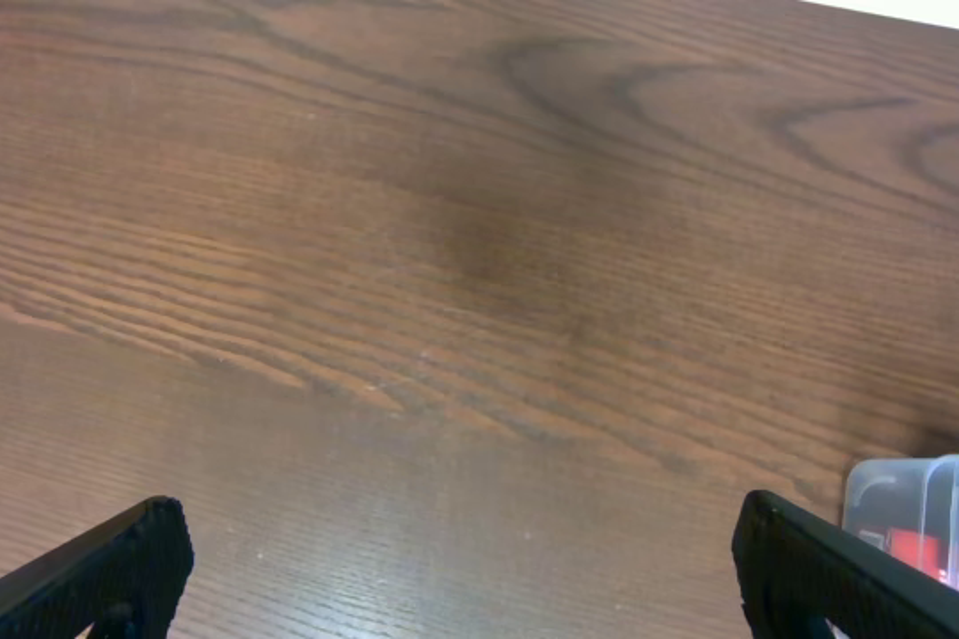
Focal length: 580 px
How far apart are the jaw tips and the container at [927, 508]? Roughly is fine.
0.33 m
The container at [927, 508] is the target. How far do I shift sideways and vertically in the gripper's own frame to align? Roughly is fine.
0.25 m right, then 0.15 m down
